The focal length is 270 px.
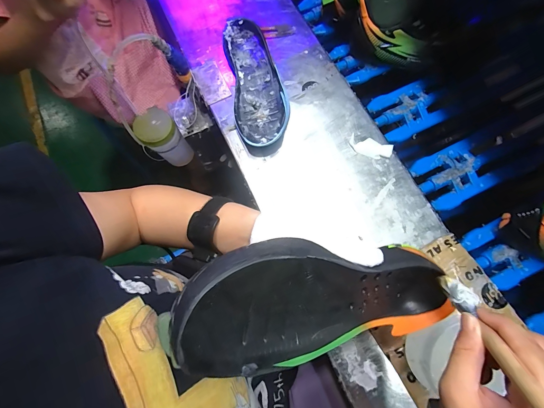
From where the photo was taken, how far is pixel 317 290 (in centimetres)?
21.8

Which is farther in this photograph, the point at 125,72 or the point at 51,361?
the point at 125,72

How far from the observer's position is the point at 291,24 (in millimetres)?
518

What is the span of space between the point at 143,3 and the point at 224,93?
45.0cm

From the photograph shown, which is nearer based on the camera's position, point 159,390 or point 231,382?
point 159,390

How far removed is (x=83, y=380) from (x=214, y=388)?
0.279 ft

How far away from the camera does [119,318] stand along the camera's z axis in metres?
0.17

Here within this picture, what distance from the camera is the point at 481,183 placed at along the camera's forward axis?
447 millimetres

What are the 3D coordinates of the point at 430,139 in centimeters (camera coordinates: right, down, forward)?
(29.2, -11.9, 48.8)

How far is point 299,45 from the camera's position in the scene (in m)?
0.50

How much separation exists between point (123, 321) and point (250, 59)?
1.483 feet

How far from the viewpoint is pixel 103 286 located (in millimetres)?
177

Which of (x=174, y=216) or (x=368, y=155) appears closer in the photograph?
(x=174, y=216)

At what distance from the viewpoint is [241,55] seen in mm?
478

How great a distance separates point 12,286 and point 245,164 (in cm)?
33.1

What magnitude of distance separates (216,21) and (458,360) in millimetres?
623

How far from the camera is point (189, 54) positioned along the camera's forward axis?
515 mm

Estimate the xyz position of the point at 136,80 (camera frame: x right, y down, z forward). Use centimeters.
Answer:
(-33.9, -31.2, 67.5)

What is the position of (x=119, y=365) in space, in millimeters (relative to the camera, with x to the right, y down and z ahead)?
(-87, 91, 155)

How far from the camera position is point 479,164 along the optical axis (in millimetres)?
443

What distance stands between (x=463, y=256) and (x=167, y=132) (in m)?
0.53

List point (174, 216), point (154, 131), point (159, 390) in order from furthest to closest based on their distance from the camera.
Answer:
1. point (154, 131)
2. point (174, 216)
3. point (159, 390)

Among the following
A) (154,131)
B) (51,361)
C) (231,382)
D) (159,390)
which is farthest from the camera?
(154,131)
